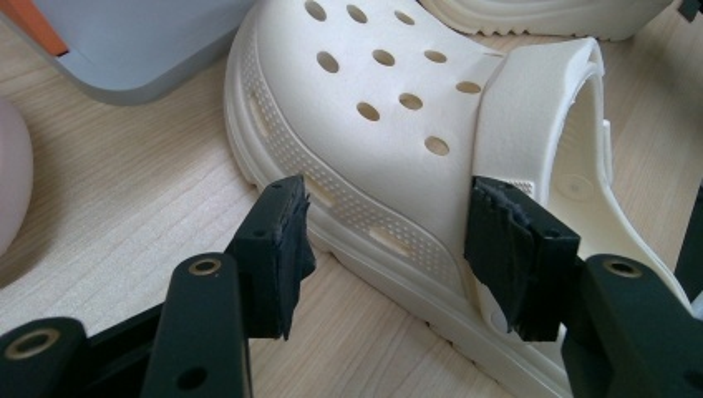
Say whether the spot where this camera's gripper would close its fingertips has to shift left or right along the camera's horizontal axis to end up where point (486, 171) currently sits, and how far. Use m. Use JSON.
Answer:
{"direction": "right", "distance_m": 0.028}

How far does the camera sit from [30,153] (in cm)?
13.6

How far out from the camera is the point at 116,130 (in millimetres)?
162

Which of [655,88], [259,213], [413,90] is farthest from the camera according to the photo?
[655,88]

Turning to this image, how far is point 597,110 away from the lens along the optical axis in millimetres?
149

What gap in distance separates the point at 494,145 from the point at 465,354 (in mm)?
110

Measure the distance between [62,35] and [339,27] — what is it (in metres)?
0.125

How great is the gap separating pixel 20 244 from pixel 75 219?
0.75 inches

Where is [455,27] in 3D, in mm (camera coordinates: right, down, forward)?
(74, -124, 258)

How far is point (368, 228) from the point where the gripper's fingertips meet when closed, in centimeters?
2.9

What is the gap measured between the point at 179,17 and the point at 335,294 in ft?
0.520

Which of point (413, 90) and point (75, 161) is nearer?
point (413, 90)

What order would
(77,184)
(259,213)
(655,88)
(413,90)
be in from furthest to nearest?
(655,88) > (77,184) > (413,90) > (259,213)

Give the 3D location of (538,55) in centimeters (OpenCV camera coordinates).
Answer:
(6.4, -4.9, 12.2)

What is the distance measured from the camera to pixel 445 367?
17.5 centimetres

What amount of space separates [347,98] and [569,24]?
0.835 ft

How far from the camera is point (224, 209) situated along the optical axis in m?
0.166

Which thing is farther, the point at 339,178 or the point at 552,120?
the point at 339,178

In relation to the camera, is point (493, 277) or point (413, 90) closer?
point (493, 277)

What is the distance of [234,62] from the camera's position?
0.156 meters

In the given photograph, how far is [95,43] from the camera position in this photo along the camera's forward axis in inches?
6.37

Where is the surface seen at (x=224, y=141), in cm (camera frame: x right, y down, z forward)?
(-6.2, -2.8, 17.6)

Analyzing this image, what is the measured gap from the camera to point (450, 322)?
0.490 ft

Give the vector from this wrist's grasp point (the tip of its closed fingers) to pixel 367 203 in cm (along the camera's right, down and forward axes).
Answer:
(-0.4, -0.1, 2.0)

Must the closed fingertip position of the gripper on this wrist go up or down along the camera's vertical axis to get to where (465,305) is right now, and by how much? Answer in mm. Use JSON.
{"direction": "down", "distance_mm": 39}

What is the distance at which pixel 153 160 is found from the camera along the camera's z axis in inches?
6.41

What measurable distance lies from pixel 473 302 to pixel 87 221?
15.5 cm
